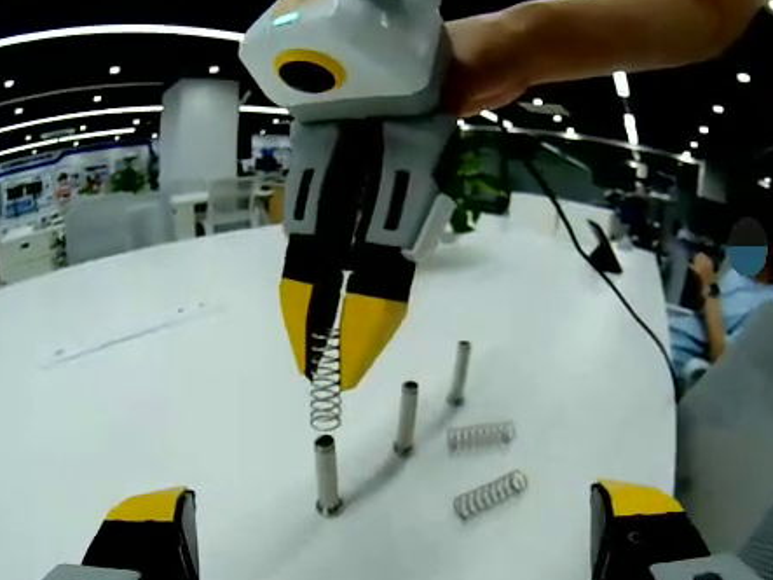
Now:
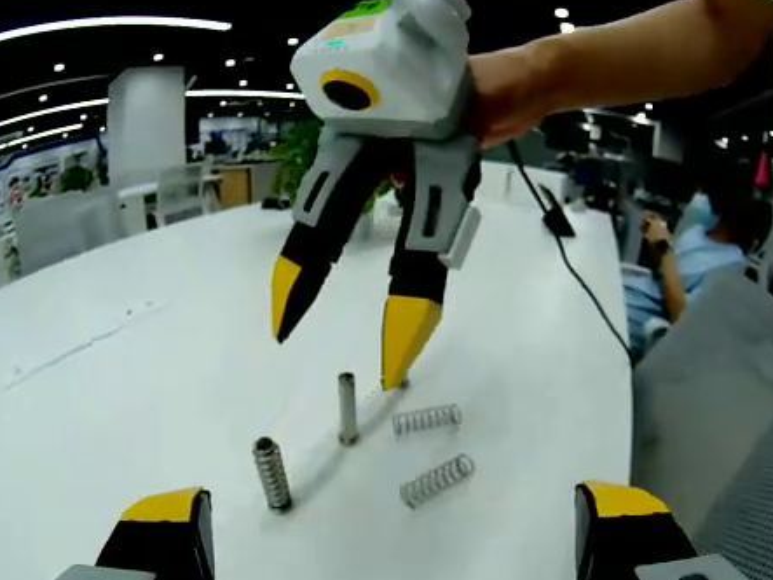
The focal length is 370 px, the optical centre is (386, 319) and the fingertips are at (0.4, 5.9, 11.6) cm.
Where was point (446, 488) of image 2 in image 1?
[499, 502]
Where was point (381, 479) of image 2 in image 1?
[432, 490]
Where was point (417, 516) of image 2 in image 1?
[466, 528]
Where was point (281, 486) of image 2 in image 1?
[334, 488]
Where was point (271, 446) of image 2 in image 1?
[331, 445]
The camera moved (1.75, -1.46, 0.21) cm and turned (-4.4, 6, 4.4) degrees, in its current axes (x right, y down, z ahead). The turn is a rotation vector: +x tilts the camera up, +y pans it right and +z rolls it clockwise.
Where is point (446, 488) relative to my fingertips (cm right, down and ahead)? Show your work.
Match in image 1: (499, 502)
Lens distortion: too large to triangulate
Depth ≈ 22.9 cm
Right of the camera ≈ 4.0 cm
Down from the camera ≈ 11.3 cm
Offset = (right, down, depth) - fingertips = (4.0, 11.3, 22.9) - (0.4, 5.9, 11.6) = (3.6, 5.4, 11.3) cm
Would the fingertips close on that exact spot? no
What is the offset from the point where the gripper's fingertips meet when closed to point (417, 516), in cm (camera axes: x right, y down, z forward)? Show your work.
Match in image 1: (466, 528)
Lens distortion: too large to triangulate
Depth ≈ 21.0 cm
Right of the camera ≈ 2.0 cm
Down from the camera ≈ 12.4 cm
Offset = (right, down, depth) - fingertips = (2.0, 12.4, 21.0) - (0.4, 5.9, 11.6) = (1.6, 6.5, 9.4) cm
Would the fingertips close on that exact spot? no
